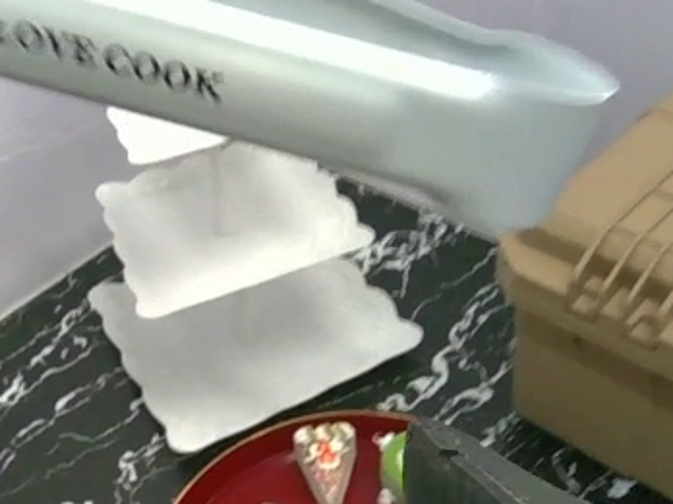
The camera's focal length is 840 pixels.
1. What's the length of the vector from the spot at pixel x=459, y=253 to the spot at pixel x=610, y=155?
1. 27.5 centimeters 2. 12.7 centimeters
1
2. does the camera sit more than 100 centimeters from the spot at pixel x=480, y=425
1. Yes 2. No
2
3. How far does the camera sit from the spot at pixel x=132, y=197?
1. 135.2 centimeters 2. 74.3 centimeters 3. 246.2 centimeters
2
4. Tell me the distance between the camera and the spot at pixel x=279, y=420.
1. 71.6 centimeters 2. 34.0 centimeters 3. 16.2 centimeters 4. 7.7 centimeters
1
